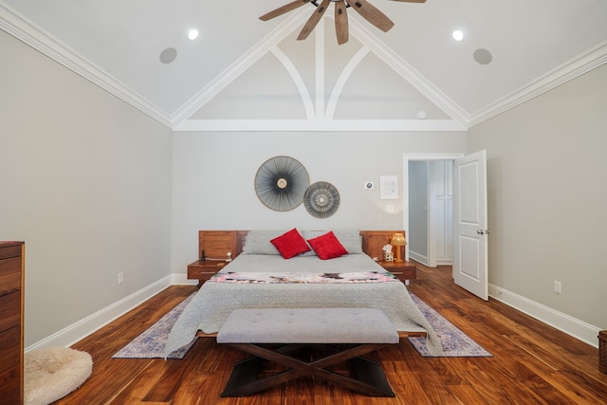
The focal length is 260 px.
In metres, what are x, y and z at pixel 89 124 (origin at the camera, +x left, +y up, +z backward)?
(2.18, 0.79, -2.65)

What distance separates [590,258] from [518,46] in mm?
2279

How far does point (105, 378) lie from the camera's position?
6.31 feet

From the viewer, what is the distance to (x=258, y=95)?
4195 mm

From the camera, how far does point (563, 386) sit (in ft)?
6.05

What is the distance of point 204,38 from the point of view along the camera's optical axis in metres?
3.25

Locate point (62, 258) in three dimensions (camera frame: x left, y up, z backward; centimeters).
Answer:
(217, -50, -235)

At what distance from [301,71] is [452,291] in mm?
4081

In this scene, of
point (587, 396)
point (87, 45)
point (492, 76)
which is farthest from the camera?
point (492, 76)

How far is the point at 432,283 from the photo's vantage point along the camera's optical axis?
4.27 meters

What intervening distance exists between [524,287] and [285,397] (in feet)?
10.4

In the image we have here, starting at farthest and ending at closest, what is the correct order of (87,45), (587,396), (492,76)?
(492,76) > (87,45) > (587,396)

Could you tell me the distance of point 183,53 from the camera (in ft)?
10.7

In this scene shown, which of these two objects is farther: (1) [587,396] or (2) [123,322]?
(2) [123,322]

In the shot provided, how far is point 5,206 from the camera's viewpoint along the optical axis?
6.26 ft

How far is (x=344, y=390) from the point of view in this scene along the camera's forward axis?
183cm

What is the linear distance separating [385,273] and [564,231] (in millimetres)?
1917

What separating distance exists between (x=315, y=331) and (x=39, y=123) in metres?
2.75

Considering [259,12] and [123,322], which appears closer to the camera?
[123,322]

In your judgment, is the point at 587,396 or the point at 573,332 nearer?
the point at 587,396

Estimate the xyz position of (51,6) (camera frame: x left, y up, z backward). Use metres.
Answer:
(1.98, 1.55, -2.05)

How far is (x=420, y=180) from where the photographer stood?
5.87 meters

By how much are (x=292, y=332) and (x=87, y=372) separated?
1541 millimetres
